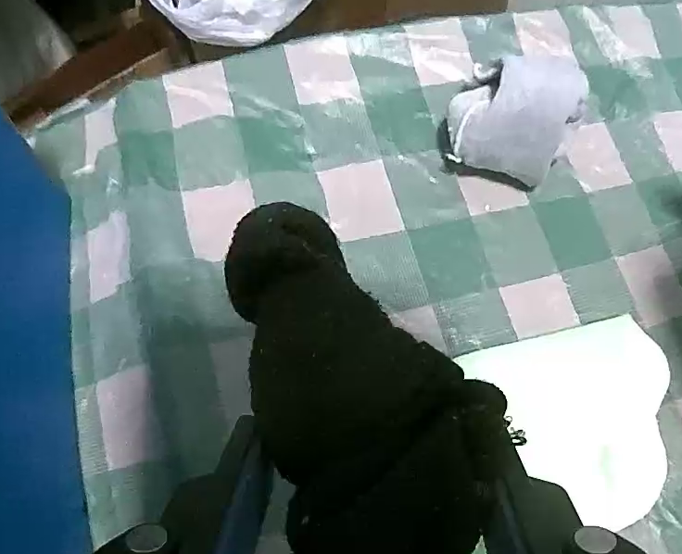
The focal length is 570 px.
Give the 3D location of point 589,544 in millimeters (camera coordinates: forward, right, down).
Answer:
(71, 36, 39)

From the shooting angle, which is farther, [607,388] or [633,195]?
[633,195]

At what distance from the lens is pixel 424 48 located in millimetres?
256

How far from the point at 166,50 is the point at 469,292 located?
495 mm

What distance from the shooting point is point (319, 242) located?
118 millimetres

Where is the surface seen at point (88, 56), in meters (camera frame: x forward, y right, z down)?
(0.615, -0.314, -0.272)

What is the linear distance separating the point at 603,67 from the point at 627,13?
1.75 inches

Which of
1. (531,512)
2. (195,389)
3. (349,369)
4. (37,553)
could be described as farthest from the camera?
(195,389)

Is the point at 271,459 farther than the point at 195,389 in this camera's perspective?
No

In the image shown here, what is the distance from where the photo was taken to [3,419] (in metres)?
0.15

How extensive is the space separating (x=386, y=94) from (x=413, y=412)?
187 mm

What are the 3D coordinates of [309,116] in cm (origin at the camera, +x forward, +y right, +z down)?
(24.4, -1.4, -7.1)

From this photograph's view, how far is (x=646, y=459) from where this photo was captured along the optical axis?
18.6cm

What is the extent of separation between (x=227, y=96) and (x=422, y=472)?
0.20 meters

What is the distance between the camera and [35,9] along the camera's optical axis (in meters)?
0.60

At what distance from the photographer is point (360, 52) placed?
0.832 ft

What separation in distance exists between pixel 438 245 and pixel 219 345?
0.316ft

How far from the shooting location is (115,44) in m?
0.62

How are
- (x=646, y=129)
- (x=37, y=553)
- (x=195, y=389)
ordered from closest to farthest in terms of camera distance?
(x=37, y=553), (x=195, y=389), (x=646, y=129)

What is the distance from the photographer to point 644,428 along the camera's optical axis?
0.19 m

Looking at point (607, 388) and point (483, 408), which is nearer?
point (483, 408)

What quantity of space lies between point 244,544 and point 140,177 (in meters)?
0.18

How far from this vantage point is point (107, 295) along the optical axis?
0.701ft
